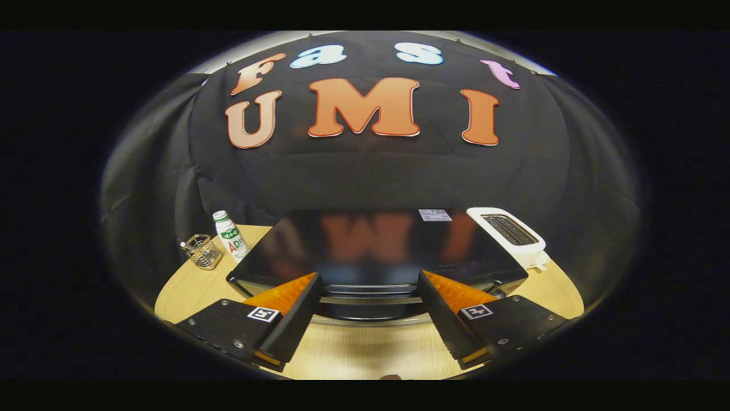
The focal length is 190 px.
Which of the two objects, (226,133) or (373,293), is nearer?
(373,293)

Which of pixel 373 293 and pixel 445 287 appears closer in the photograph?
pixel 445 287

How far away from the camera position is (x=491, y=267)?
194 millimetres

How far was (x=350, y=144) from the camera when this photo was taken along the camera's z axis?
1.887 ft

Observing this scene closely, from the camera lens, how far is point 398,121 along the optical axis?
52.4 centimetres

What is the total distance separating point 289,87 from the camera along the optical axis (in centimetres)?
46.4

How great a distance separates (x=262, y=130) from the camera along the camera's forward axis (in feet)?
1.814

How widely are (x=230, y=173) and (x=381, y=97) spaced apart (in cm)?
71.9

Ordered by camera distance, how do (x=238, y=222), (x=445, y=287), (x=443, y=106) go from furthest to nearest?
(x=238, y=222) → (x=443, y=106) → (x=445, y=287)

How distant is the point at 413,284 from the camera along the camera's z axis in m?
0.184

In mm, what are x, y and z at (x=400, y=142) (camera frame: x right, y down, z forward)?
(101, -264, 561)

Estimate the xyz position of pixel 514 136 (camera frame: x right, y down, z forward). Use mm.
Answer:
(565, -344, 493)

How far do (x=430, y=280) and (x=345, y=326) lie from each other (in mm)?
261

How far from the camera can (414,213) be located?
0.356 m

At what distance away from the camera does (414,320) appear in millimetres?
306

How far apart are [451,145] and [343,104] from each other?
0.395 m

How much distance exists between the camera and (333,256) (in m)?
0.231

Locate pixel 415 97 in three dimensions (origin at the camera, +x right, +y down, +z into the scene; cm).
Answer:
(15.0, -43.0, 47.7)

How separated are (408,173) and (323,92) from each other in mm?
436

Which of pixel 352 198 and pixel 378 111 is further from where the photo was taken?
pixel 352 198

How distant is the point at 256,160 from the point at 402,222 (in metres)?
0.640

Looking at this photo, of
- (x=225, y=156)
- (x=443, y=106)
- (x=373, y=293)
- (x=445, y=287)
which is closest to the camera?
(x=445, y=287)

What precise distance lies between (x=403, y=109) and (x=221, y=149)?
2.573 feet
